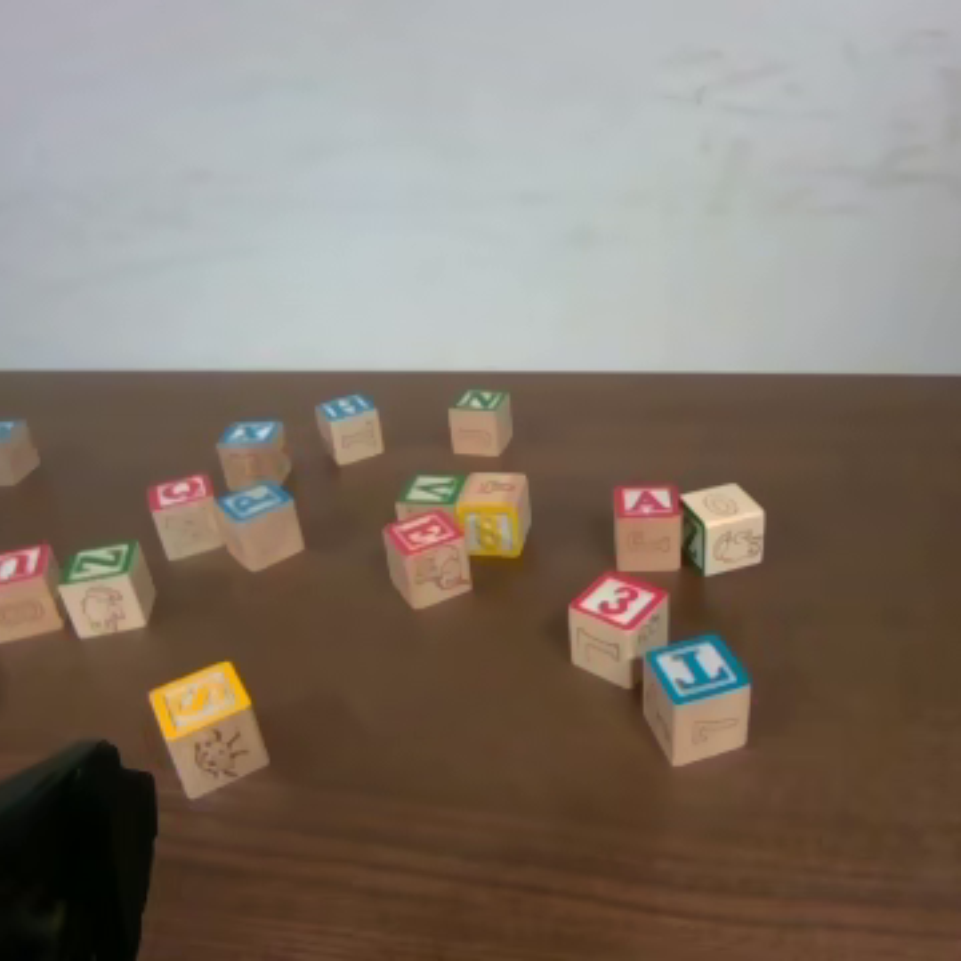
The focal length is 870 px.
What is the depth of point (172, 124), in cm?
58.0
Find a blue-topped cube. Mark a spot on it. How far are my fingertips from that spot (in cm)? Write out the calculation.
Where the fingertips would meet: at (556, 796), depth: about 9.5 cm
Blue-topped cube: at (695, 692), depth: about 30.0 cm
Forward = object depth - fingertip depth = 30.0 - 9.5 = 20.5 cm
Right of the fingertips: about 4.8 cm
Down from the fingertips: about 4.0 cm
Distance = sqrt(forward^2 + right^2 + down^2) = sqrt(20.5^2 + 4.8^2 + 4.0^2) = 21.4 cm
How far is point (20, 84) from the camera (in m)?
0.580
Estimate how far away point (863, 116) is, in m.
0.522
